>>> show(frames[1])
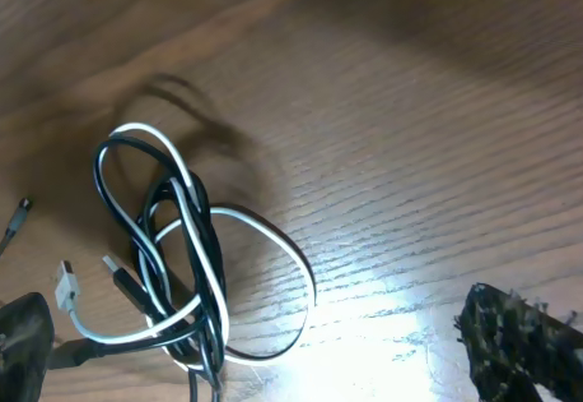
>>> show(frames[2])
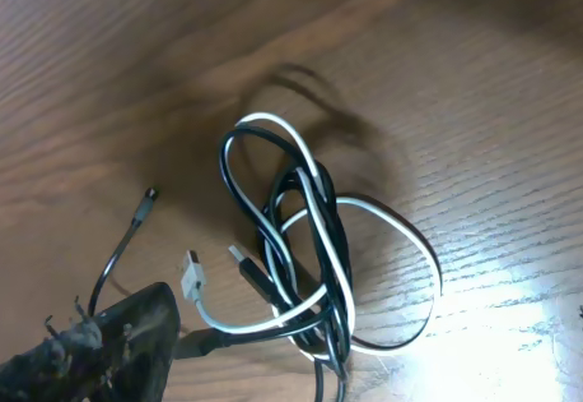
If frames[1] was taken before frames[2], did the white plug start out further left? yes
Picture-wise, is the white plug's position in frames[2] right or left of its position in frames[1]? right
